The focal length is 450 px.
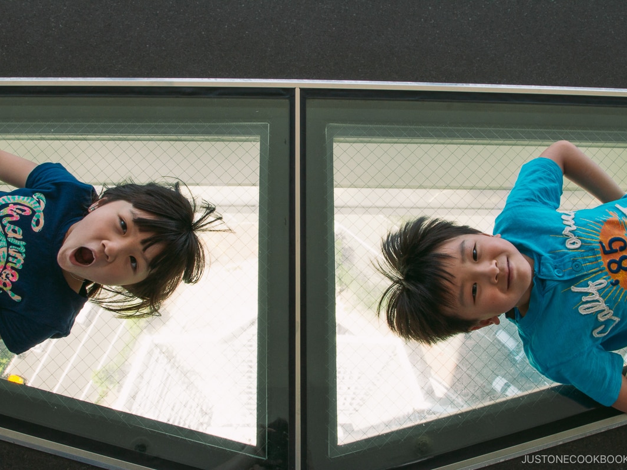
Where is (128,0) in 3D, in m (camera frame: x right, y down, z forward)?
(-0.39, -0.49, 0.95)

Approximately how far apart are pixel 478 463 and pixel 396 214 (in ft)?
1.30

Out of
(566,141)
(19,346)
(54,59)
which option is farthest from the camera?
(54,59)

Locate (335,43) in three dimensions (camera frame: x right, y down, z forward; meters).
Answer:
(0.05, -0.40, 0.95)

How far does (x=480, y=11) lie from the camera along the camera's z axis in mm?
972

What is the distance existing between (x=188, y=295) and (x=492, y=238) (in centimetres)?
46

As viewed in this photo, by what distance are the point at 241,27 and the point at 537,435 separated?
3.01 feet

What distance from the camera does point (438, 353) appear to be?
72cm

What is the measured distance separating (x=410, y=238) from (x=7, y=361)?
2.13 feet

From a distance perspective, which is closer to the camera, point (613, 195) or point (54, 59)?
point (613, 195)

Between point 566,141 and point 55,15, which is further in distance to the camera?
point 55,15

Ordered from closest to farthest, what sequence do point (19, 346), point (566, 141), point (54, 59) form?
point (19, 346)
point (566, 141)
point (54, 59)

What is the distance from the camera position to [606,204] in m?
0.70

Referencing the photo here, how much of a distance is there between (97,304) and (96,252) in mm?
197

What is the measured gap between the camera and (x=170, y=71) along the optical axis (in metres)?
0.93

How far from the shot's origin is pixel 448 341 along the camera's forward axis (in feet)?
2.36

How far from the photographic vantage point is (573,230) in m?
0.66

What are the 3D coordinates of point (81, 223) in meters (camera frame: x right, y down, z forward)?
(-0.30, -0.02, 0.59)

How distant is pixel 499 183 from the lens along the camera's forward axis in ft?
2.57

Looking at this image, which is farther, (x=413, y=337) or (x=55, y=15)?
(x=55, y=15)

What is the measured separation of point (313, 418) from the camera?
656 millimetres

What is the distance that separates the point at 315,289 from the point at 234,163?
251 millimetres

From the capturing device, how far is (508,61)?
3.13 ft
